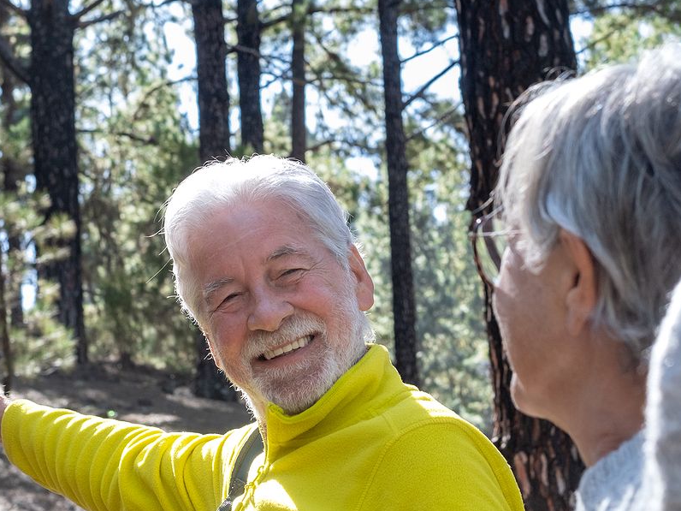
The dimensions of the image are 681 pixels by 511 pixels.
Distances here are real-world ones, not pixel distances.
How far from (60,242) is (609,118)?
12.6 metres

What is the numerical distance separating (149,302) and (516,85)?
12.5 m

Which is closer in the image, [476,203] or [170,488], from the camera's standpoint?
[170,488]

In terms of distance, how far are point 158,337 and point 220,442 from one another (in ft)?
46.4

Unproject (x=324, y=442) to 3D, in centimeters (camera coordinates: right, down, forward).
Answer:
(-3, 32, 212)

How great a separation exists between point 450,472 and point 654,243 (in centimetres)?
84

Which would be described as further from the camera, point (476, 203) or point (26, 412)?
point (476, 203)

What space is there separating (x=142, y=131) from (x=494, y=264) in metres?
17.5

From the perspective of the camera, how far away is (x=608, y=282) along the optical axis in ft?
3.92

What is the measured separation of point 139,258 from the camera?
19469 mm

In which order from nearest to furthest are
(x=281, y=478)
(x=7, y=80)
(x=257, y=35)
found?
(x=281, y=478), (x=257, y=35), (x=7, y=80)

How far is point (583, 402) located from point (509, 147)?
0.28m

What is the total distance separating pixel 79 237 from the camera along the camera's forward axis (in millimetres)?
15567

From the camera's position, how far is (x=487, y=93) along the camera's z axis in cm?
418

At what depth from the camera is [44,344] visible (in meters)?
11.2

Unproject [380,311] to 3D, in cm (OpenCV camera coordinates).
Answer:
(100, 139, 3083)

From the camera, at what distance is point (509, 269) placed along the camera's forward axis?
1267 millimetres

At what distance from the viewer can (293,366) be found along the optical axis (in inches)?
91.0

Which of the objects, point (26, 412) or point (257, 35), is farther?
point (257, 35)

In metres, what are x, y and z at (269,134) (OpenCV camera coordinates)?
(-1.14, -1.96, 19.93)

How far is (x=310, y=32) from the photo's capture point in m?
17.9

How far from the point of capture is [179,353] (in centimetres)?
1728

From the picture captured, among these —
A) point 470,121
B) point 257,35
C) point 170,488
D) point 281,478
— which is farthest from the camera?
point 257,35
